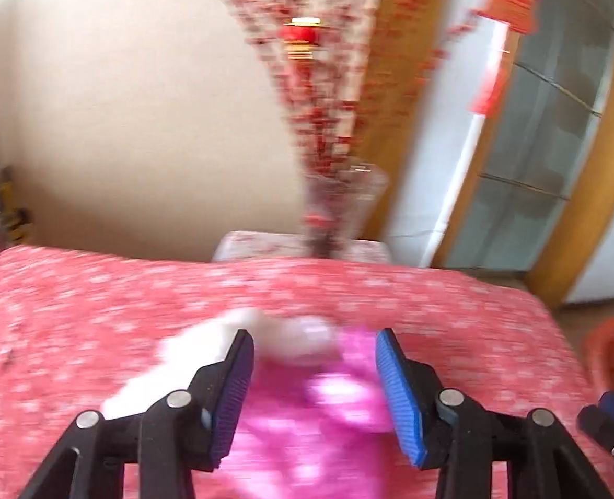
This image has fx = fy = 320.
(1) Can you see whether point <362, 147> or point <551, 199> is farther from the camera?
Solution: point <551, 199>
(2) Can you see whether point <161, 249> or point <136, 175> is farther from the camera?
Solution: point <161, 249>
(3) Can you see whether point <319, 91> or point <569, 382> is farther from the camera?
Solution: point <319, 91>
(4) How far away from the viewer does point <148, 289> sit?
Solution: 260 mm
